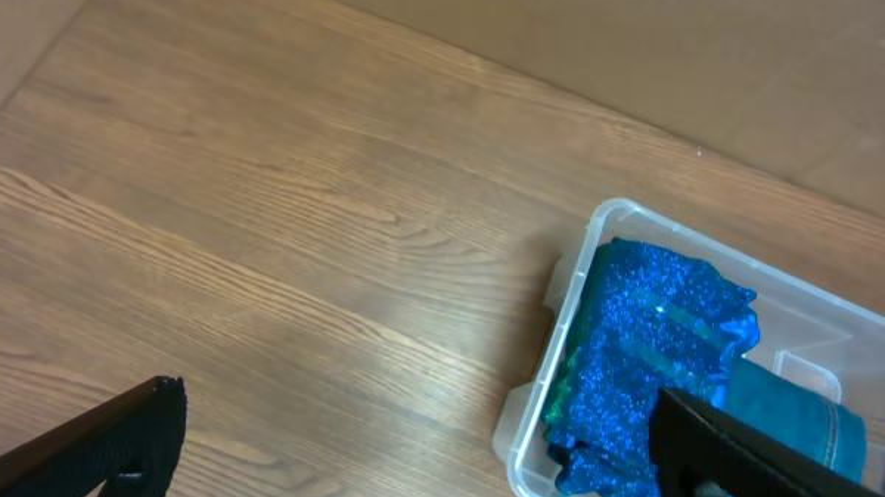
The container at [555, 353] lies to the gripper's right.
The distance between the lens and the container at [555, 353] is 40.4 cm.
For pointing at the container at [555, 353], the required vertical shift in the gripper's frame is down.
